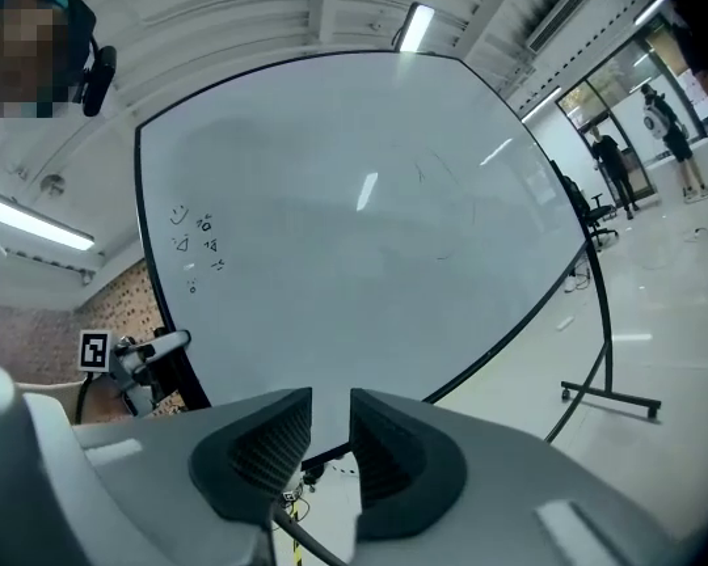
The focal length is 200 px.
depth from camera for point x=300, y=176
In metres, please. Approximately 0.312 m
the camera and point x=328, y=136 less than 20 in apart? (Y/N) Y
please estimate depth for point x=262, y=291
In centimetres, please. Approximately 28.8 cm
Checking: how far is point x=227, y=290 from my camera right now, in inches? Approximately 10.9 in
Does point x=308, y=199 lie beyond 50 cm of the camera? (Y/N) N
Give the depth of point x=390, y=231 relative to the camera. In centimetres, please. Approximately 33.1 cm
